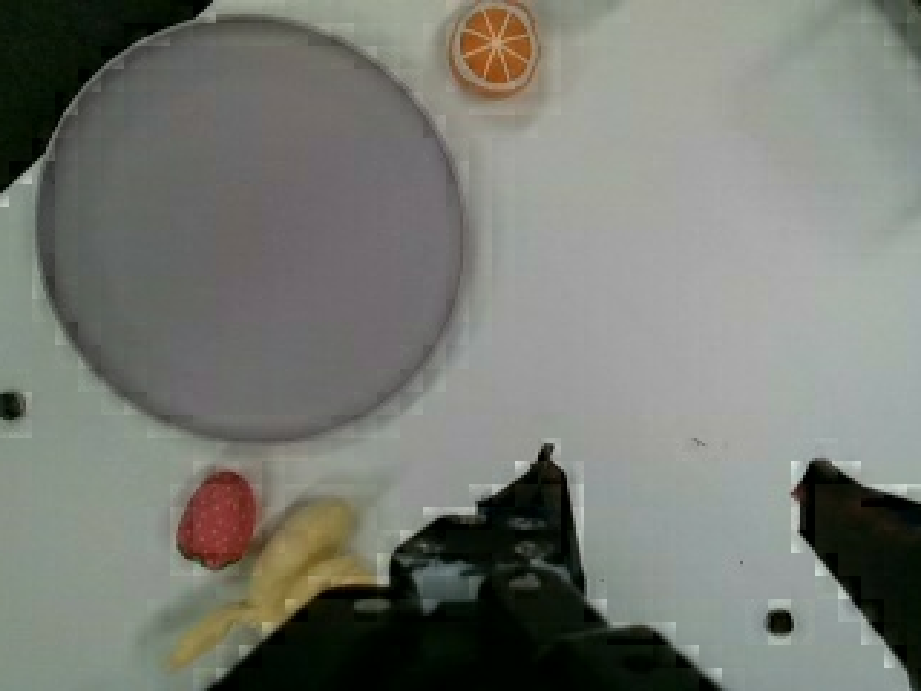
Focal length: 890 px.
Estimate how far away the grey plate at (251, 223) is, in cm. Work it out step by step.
Actual size: about 23.6 cm
Opposite edges: (38, 228), (461, 228)
Apparent size = 461 - 38 = 423 px
Depth = focal length * actual size / apparent size = 890 * 23.6 / 423 = 49.7 cm
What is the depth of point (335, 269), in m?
0.54
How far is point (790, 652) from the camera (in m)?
0.54
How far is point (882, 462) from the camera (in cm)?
53.9
